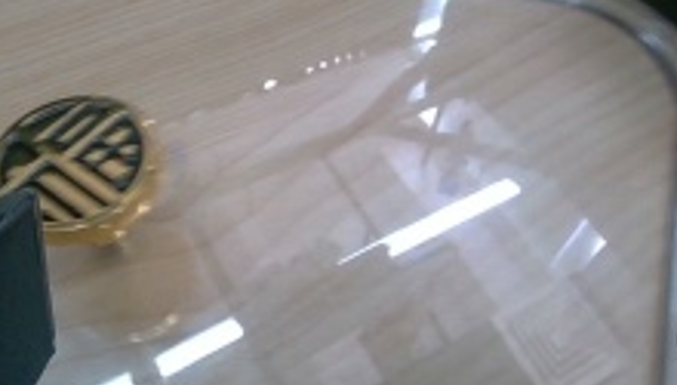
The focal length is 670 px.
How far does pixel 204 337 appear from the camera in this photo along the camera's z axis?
14.1 cm

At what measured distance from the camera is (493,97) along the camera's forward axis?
182 millimetres

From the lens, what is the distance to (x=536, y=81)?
0.610 feet

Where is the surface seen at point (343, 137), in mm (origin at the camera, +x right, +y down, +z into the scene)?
(1, -14, 173)

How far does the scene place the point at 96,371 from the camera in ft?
0.45

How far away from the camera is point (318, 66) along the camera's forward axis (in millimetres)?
187

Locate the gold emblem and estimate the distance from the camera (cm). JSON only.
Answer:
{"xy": [75, 158], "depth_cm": 12.6}

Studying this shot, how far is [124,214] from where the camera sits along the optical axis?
122mm

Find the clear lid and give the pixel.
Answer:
(296, 275)

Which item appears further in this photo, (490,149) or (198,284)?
(490,149)

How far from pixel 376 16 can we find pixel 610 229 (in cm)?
9.0

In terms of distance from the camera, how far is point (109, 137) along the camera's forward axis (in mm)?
130

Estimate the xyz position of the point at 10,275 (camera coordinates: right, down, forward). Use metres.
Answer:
(-0.037, 0.009, 0.074)

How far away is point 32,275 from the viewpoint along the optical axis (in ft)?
0.26

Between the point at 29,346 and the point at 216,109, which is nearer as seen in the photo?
the point at 29,346

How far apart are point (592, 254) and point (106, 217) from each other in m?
0.11

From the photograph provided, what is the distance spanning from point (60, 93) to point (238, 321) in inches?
3.36

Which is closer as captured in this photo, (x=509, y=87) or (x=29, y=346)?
(x=29, y=346)

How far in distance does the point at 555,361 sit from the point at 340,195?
0.06 m
